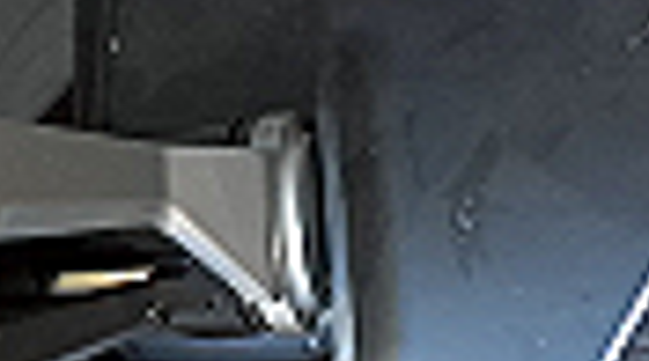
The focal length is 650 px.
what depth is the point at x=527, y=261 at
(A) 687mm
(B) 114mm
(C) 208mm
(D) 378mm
D
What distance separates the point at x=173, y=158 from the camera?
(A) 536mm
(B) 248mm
B
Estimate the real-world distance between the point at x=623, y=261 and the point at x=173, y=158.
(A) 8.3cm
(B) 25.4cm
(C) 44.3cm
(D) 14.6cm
B
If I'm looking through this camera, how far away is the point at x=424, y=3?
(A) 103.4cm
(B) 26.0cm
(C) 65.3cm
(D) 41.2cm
D
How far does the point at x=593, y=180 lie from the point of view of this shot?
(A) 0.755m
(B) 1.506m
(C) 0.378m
C
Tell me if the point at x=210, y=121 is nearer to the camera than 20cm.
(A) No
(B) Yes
A
